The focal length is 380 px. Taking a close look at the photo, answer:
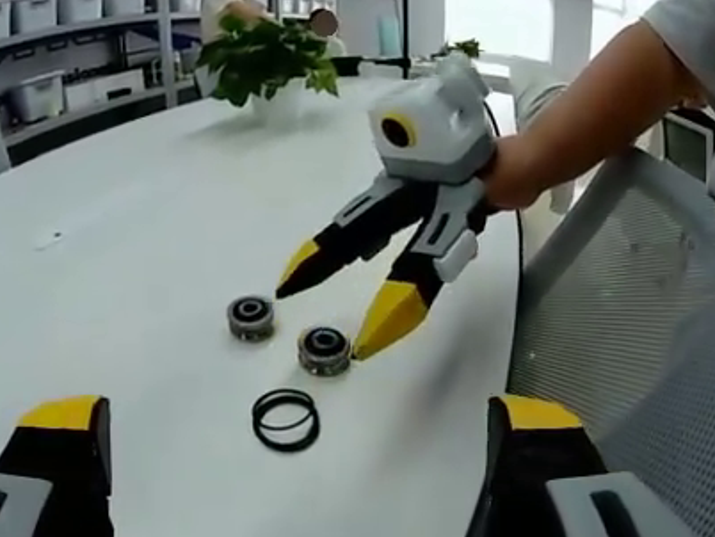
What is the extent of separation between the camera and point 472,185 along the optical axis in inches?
9.22

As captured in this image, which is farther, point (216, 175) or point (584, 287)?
point (216, 175)

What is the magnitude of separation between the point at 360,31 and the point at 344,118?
4.993 metres

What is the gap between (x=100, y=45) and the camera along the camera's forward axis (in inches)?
77.68

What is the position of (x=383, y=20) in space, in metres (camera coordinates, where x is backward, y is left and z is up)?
(-1.847, -0.188, 1.430)

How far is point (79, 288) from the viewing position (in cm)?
33.5

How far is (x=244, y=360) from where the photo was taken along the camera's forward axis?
288 mm

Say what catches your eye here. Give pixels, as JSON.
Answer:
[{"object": "rings", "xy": [285, 422]}, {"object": "grey mesh chair", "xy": [642, 313]}]

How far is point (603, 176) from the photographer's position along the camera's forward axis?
32.1 centimetres

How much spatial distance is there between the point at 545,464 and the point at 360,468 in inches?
6.76

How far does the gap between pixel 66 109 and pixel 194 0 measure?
1284 mm

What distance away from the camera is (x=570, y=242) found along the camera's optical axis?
0.359 m

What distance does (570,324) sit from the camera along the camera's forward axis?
31.0cm

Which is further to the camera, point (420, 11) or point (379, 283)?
point (420, 11)

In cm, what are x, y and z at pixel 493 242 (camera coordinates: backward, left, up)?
(-45.5, -17.3, 3.0)

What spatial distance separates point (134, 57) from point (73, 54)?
0.532 m

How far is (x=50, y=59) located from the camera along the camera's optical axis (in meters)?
1.641
